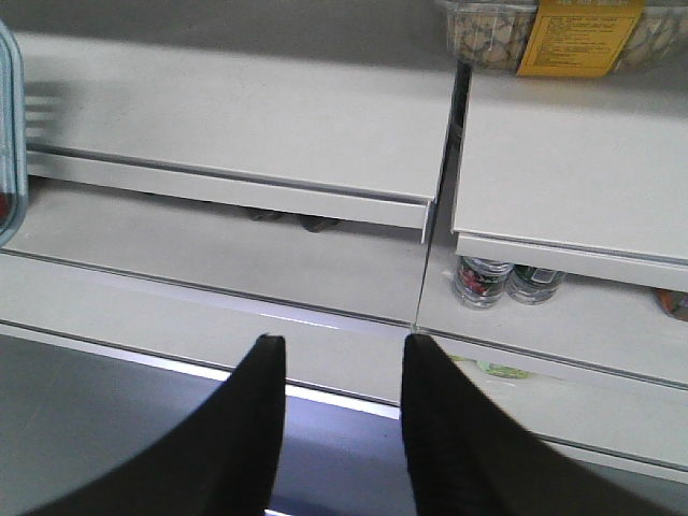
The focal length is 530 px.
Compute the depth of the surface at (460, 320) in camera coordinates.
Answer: The distance between the lens and the surface at (460, 320) is 0.683 m.
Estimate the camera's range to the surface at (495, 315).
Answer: From the lens, the surface at (495, 315) is about 0.681 m away.
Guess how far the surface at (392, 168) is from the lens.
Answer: Relative to the camera, the surface at (392, 168) sits at a depth of 0.443 m.
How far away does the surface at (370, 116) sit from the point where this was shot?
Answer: In this image, the depth of the surface at (370, 116) is roughly 0.472 m.
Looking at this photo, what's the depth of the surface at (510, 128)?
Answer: The surface at (510, 128) has a depth from the camera of 0.454 m.
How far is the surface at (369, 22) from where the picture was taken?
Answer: The z-distance from the camera to the surface at (369, 22) is 0.534 m.
